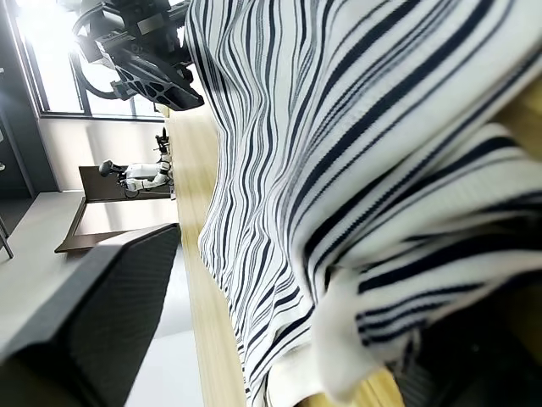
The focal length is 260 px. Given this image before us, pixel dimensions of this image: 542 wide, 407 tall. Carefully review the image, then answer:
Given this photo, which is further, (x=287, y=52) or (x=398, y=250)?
(x=287, y=52)

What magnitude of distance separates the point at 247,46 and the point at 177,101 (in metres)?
0.11

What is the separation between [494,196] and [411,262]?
2.5 centimetres

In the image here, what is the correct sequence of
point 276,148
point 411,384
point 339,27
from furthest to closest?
point 276,148
point 339,27
point 411,384

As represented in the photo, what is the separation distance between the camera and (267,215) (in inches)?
5.79

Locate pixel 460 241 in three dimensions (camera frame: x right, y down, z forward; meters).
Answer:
(0.047, 0.006, 0.065)

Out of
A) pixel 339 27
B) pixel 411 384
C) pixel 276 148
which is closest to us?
pixel 411 384

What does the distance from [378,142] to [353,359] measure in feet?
0.22

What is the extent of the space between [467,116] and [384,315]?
0.06m

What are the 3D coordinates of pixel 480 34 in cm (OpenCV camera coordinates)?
(4.8, -4.2, 5.8)

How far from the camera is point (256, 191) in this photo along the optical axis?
167mm

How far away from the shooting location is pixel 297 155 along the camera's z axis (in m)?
0.11

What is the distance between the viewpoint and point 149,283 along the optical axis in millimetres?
69

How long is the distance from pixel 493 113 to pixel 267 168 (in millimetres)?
105

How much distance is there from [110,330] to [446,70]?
9.8 centimetres

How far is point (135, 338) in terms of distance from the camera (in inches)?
2.41

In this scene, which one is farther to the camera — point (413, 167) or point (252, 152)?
point (252, 152)

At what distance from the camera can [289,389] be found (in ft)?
0.40

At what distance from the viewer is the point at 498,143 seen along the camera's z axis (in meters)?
0.06

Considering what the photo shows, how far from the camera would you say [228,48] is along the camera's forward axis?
0.17 meters

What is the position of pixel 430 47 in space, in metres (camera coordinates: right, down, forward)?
(0.041, -0.044, 0.067)

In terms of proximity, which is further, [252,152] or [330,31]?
[252,152]

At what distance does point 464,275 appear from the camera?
0.06 meters
